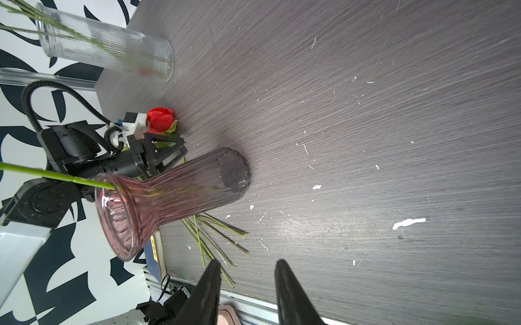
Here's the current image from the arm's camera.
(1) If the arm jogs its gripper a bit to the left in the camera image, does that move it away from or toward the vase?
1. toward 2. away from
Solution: 1.
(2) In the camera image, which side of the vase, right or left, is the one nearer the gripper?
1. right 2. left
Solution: 1.
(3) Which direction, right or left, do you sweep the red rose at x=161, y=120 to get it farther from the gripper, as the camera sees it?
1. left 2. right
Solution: 1.
